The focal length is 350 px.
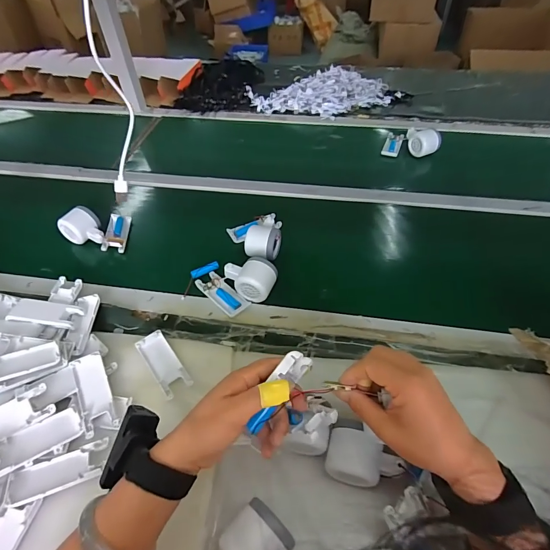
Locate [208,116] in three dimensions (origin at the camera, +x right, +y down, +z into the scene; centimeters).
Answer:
(-19.6, -47.0, 103.1)

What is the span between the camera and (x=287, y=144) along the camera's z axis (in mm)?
953

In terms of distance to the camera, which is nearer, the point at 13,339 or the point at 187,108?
the point at 13,339

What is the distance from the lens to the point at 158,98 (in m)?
1.07

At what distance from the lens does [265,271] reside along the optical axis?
0.55 meters

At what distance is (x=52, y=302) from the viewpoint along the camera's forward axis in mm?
545

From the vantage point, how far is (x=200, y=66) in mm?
1151

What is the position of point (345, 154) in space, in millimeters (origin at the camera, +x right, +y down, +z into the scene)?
(182, -312, 900)

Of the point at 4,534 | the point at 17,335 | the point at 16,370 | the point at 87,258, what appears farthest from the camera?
the point at 87,258

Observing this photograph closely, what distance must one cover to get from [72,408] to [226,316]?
0.23m

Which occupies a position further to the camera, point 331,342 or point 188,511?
point 331,342

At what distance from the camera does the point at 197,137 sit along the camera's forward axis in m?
1.02

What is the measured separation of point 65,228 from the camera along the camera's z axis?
65.5 centimetres

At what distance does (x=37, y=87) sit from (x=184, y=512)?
137.4 centimetres

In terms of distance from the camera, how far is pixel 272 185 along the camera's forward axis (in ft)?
2.82

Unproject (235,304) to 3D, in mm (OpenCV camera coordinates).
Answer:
(-63, 47, 555)

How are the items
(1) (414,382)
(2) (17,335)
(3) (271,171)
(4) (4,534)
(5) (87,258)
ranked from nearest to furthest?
(1) (414,382)
(4) (4,534)
(2) (17,335)
(5) (87,258)
(3) (271,171)

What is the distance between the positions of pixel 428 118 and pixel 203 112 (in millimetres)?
654

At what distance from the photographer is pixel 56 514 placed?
0.39 metres

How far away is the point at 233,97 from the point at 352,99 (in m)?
0.36

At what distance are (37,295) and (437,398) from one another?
62.0 cm

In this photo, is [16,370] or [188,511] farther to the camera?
[16,370]

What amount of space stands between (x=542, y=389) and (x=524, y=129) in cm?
79.7
